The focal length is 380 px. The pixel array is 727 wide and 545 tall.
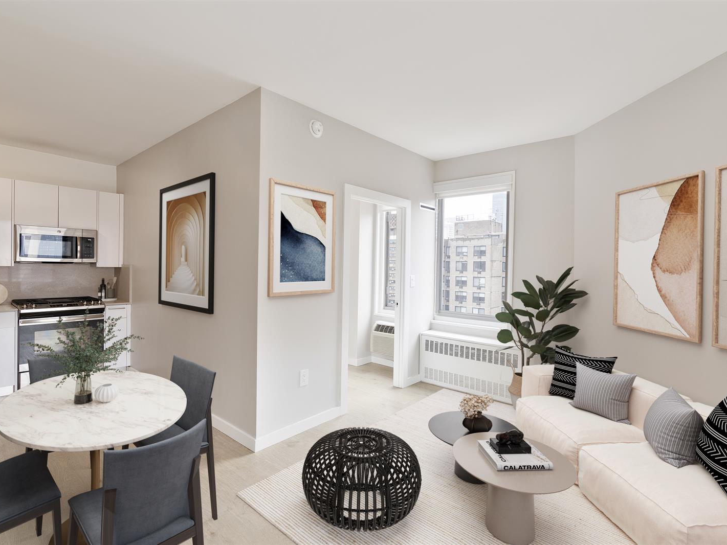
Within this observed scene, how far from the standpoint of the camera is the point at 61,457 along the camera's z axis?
275 cm

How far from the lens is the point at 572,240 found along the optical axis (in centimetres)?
389

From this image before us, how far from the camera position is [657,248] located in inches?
114

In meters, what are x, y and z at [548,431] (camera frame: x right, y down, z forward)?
(1.25, 1.08, 2.62)

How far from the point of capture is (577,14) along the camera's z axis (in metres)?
2.03

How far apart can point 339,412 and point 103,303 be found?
3.23 m

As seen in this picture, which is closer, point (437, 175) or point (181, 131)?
point (181, 131)

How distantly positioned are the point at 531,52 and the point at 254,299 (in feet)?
8.19

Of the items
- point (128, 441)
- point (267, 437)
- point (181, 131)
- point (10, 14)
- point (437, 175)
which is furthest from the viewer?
point (437, 175)

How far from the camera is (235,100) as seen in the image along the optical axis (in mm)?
3095

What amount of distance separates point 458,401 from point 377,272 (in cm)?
230

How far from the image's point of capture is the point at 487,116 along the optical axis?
3.43 m

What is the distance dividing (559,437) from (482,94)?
252 cm

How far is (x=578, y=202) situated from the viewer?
3.79 meters

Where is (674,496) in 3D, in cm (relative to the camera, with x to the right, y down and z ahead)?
(145, 104, 182)

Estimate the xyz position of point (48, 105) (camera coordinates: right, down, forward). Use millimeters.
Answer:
(-2674, -1420, 3161)

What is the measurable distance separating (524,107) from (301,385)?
3003 millimetres

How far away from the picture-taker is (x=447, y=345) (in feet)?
14.9

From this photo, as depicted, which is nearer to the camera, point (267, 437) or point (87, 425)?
point (87, 425)

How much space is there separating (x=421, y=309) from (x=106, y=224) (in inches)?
163

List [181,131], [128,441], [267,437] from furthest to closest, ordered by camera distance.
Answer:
[181,131], [267,437], [128,441]

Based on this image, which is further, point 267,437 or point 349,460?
point 267,437

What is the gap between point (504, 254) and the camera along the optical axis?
4.46 m
